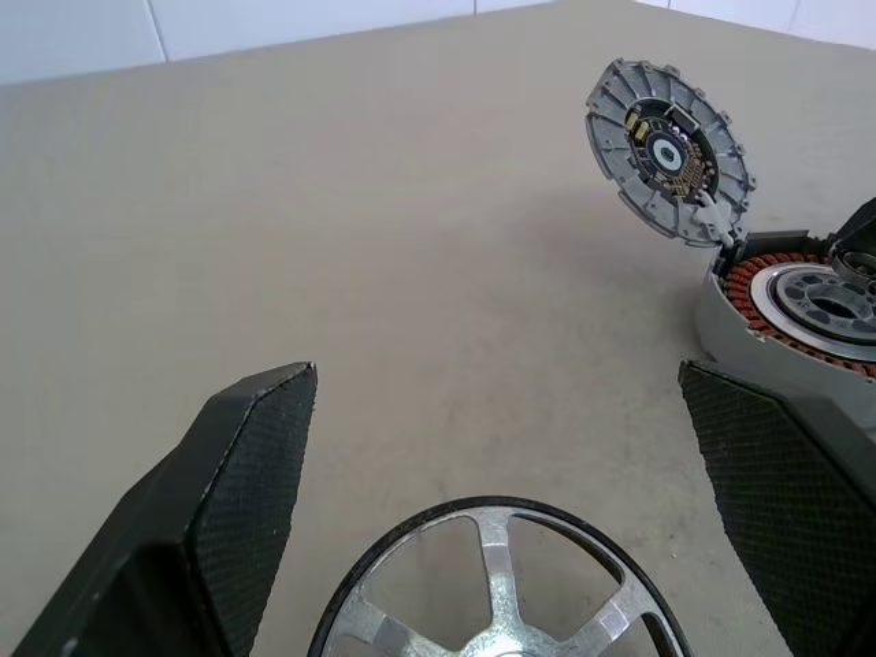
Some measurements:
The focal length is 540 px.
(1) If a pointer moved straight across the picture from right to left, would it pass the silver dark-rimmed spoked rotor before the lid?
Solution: no
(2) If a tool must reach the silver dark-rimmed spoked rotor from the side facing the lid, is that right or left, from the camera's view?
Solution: right
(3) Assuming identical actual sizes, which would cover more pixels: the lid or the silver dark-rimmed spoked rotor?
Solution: the silver dark-rimmed spoked rotor
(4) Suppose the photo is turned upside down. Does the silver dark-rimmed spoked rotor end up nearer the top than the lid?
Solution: yes
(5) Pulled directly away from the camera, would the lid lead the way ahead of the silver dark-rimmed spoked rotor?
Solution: yes
